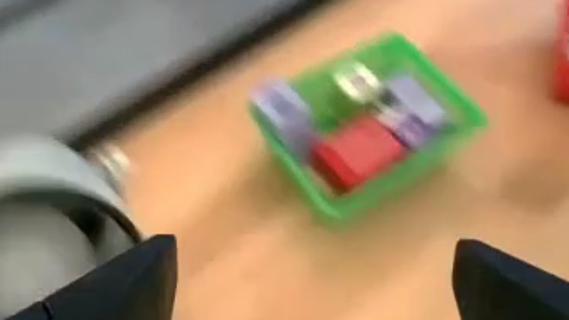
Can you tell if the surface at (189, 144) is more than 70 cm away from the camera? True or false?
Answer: false
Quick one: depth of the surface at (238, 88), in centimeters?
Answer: about 50.3 cm
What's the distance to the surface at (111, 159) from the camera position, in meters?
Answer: about 0.322 m
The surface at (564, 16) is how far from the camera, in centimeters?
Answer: about 49.1 cm
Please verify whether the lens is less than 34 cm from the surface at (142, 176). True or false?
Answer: false
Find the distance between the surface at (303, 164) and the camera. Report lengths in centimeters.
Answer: about 41.2 cm
